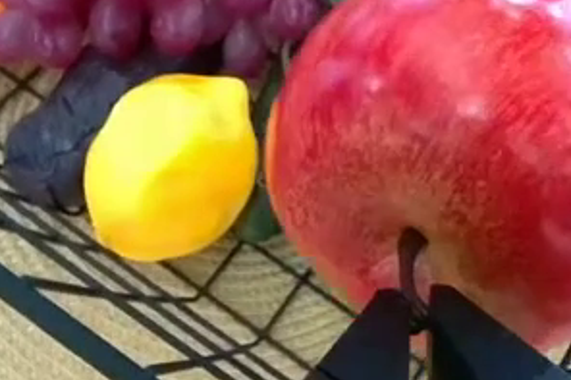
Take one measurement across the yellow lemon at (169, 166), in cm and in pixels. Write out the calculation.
Actual size: about 5.8 cm
Edges: (154, 79), (186, 254)
Size in the image = sqrt((186 - 154)^2 + (254 - 79)^2) = 178 px
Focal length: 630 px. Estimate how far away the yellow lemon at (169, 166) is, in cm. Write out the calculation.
Depth = focal length * actual size / size in the image = 630 * 5.8 / 178 = 20.5 cm
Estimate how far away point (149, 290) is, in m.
0.24
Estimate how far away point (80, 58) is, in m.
0.23
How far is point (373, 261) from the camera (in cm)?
11.8
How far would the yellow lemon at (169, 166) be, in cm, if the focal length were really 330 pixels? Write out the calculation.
Depth = focal length * actual size / size in the image = 330 * 5.8 / 178 = 10.8 cm
